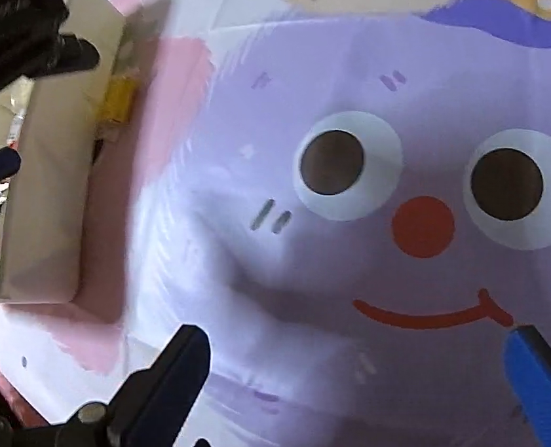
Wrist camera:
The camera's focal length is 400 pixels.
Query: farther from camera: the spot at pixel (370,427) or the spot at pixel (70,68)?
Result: the spot at pixel (370,427)
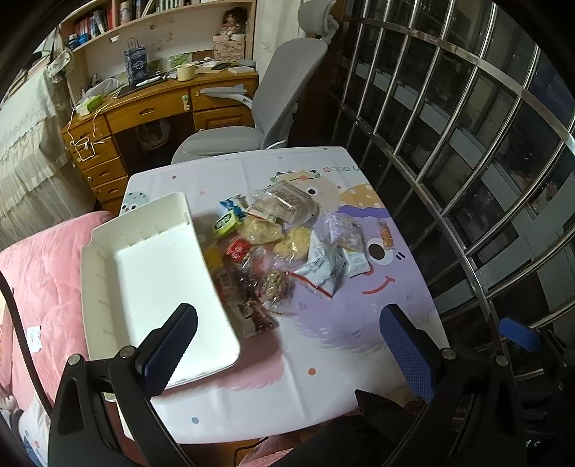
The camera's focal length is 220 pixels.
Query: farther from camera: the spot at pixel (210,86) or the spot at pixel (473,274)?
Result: the spot at pixel (210,86)
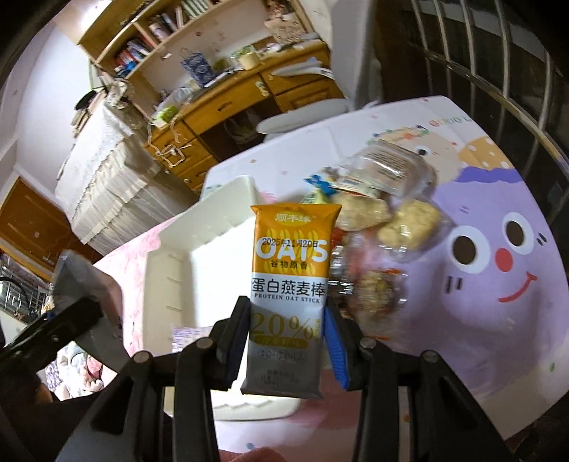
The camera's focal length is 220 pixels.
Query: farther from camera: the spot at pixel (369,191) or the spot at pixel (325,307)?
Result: the spot at pixel (369,191)
